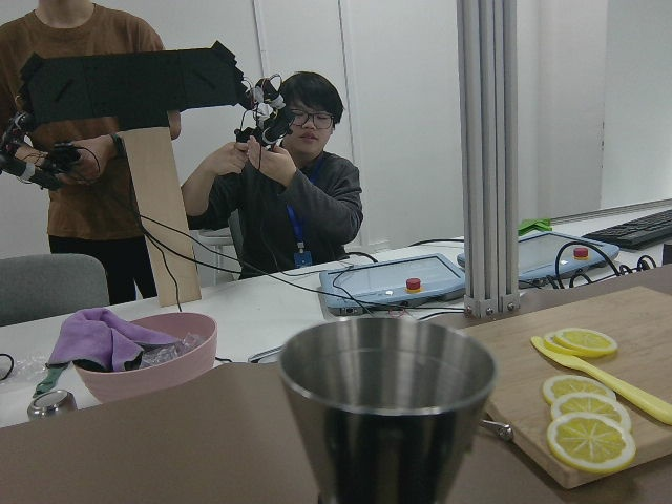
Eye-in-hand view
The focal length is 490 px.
the point at [342, 40] camera distance: 94.6 in
camera depth of the point at [270, 294]: 44.3 in
the point at [130, 313] depth value: 43.2 in
the point at [201, 427] depth from viewpoint: 18.4 in
nearer of the point at [666, 421] and the point at [467, 201]: the point at [666, 421]
distance camera to the point at [155, 445]: 17.6 in
the point at [130, 313] distance from the point at [666, 421]: 40.1 in
the point at [467, 201] / the point at [155, 445] distance: 17.0 in
